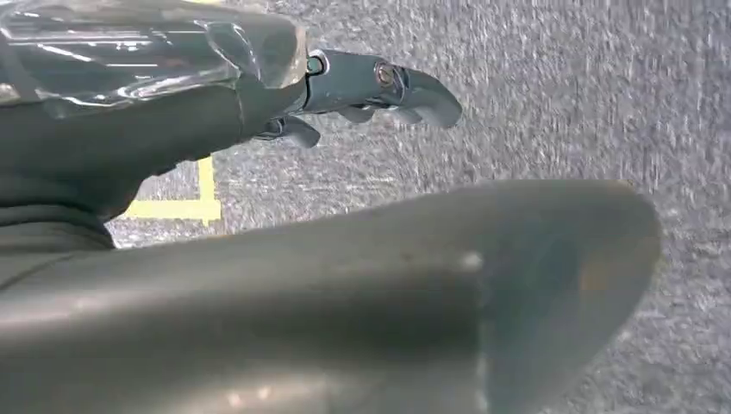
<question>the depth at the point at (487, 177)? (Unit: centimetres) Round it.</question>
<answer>47</answer>
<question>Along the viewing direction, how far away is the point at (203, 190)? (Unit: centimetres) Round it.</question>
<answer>67</answer>
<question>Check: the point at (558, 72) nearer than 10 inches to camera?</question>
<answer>no</answer>
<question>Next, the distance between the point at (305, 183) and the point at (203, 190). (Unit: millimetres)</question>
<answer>213</answer>
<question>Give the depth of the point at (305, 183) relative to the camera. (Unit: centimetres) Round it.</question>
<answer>58</answer>
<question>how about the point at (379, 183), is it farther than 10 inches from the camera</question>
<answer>yes</answer>
